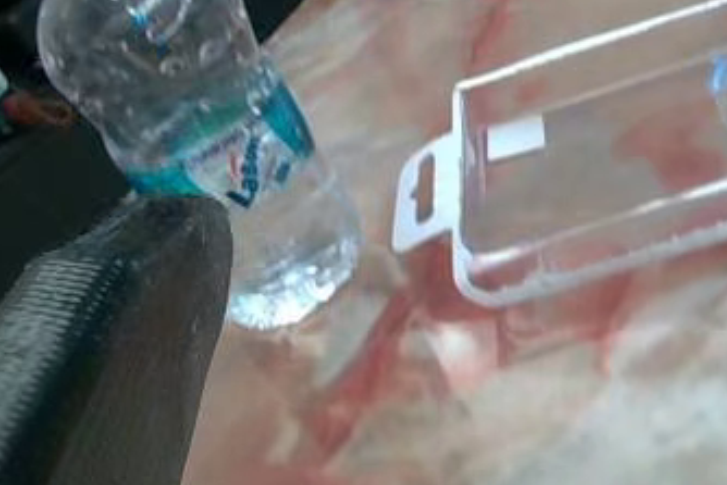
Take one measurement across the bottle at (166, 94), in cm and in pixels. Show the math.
Physical size ≈ 4.6 cm
Endpoints: (105, 141), (250, 30)
Size in the image = sqrt((250 - 105)^2 + (141 - 30)^2) = 183 px
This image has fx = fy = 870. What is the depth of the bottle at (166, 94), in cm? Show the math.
Depth = focal length * physical size / size in the image = 870 * 4.6 / 183 = 21.9 cm
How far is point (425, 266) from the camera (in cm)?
24.3
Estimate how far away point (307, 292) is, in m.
0.24
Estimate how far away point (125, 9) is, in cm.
20.5
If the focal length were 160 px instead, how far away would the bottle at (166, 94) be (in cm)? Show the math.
Depth = focal length * physical size / size in the image = 160 * 4.6 / 183 = 4.0 cm
